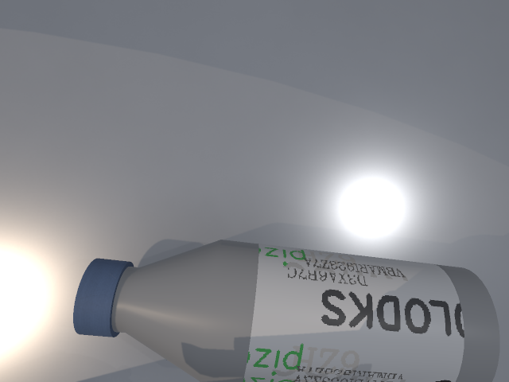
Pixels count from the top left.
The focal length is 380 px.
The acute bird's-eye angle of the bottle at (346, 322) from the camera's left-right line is 7 deg.
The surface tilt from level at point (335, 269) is 53 deg.
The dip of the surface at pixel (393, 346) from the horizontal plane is 6 deg.
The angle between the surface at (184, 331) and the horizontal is 27 deg.
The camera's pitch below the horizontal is 84 deg.
